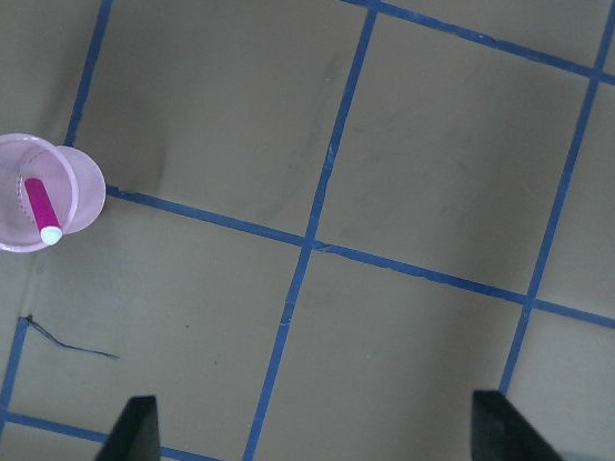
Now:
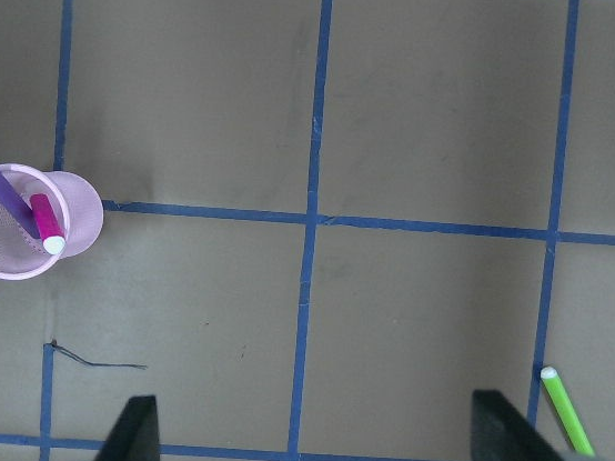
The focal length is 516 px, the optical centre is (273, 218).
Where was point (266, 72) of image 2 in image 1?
[293, 93]
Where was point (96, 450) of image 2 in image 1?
[51, 431]
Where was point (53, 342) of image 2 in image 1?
[29, 317]
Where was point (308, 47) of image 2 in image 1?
[337, 77]
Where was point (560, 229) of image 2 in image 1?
[537, 297]
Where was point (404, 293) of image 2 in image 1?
[382, 331]
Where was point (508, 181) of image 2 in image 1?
[500, 243]
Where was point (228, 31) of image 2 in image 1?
[264, 46]
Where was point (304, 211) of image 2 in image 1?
[303, 234]
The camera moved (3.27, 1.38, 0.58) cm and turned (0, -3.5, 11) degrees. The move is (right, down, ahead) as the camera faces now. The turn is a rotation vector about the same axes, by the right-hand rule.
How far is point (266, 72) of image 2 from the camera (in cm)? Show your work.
Match in image 1: (293, 93)
Lens distortion: small
With the camera's turn undone = (293, 93) rotated by (0, 3.5, -11) degrees = (300, 88)
Shift in x = 300 - 266 = 34 px
Pixels from centre = 300 - 273 = 27 px
Depth = (focal length · move right - pixels from centre · move ahead) / shift = (516 · 3.27 - 27 · 0.58) / 34 = (1687.32 - 15.66) / 34 = 1671.66 / 34 = 49.2 cm
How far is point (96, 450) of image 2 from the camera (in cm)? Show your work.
Match in image 1: (51, 431)
Lens distortion: small
With the camera's turn undone = (51, 431) rotated by (0, 3.5, -11) degrees = (131, 461)
Shift in x = 131 - 96 = 35 px
Pixels from centre = 131 - 273 = -142 px
Depth = (focal length · move right - pixels from centre · move ahead) / shift = (516 · 3.27 - (-142) · 0.58) / 35 = (1687.32 - (-82.36)) / 35 = 1769.68 / 35 = 50.6 cm
